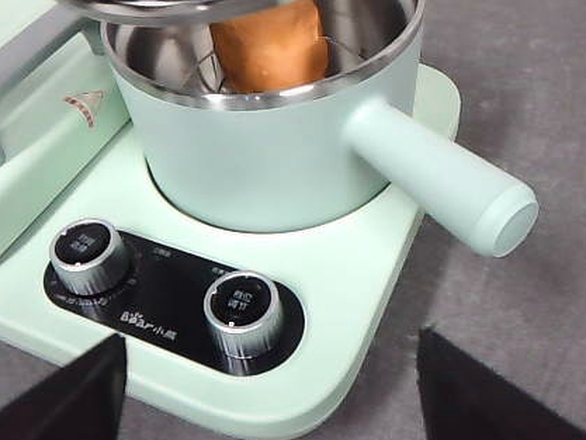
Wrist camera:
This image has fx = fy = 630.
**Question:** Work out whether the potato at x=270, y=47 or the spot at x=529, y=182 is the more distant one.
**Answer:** The spot at x=529, y=182, it's more distant.

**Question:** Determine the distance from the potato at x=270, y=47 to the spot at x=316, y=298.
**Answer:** Around 12.0 cm, point to point.

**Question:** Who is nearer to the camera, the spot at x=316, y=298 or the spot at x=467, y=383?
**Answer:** The spot at x=467, y=383 sits closer.

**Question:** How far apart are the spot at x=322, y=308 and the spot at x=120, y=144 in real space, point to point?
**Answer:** Roughly 16.8 cm.

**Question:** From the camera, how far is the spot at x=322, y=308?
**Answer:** Roughly 29.0 cm.

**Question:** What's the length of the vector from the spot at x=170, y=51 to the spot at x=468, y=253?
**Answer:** It's about 20.6 cm.

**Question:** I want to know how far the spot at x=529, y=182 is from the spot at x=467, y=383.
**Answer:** Straight line: 33.3 cm.

